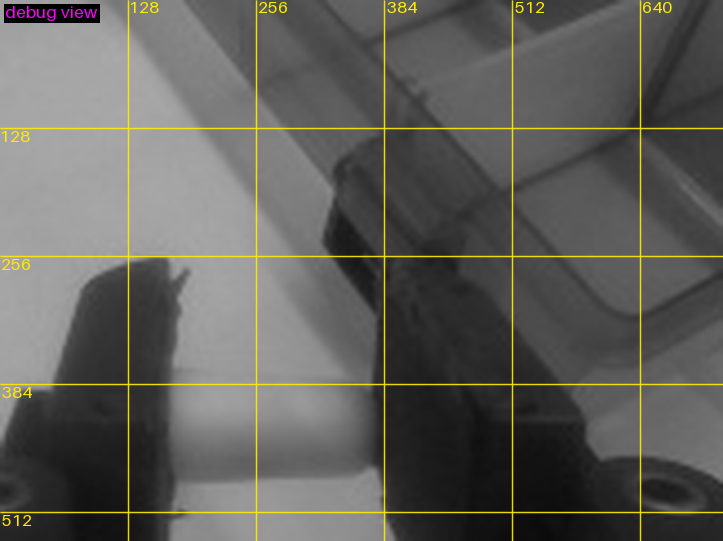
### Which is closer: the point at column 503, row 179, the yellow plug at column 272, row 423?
yellow plug at column 272, row 423

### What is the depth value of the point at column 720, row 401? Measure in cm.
17.9

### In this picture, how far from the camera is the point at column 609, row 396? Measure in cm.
16.1

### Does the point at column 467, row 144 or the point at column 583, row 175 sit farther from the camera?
point at column 583, row 175

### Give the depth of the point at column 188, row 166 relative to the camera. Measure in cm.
19.4

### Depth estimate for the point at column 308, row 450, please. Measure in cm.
9.7

